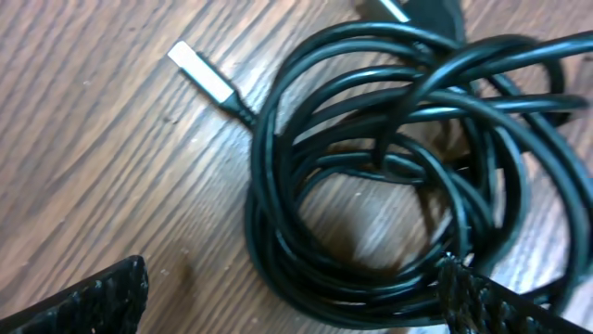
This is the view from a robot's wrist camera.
Please say if the silvery plug near (200, 71) is on the left or right of the tool. Use a full sentence. Answer: To center on the silvery plug near (200, 71), the arm must translate left.
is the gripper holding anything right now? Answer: it doesn't seem to be gripping anything, though its right finger is right by the looped cable.
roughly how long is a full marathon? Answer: about 42 kilometres
Is the gripper's aim off the coil near (389, 167) by no more than 20mm? (yes/no) Answer: No
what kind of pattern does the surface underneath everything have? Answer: it has a brown wood grain pattern with darker streaks and small pale flecks.
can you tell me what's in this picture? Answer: a dark cable with metal connectors lies coiled in messy loops on a wood-grain surface, with two black gripper fingers at the bottom edge.
Tell me the distance from the viewpoint to the silvery plug near (200, 71). Use a full sentence. Answer: The distance between the lens and the silvery plug near (200, 71) is 121mm.
